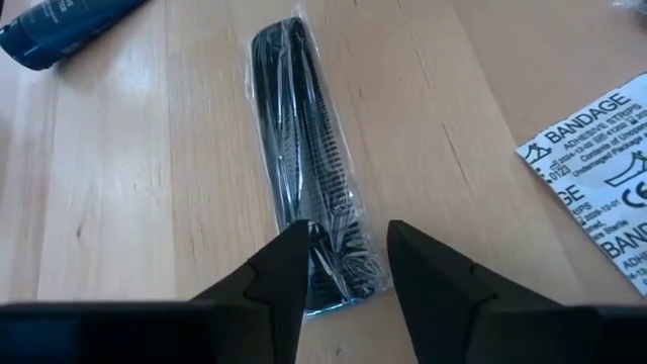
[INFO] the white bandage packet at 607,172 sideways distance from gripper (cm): right 6.9
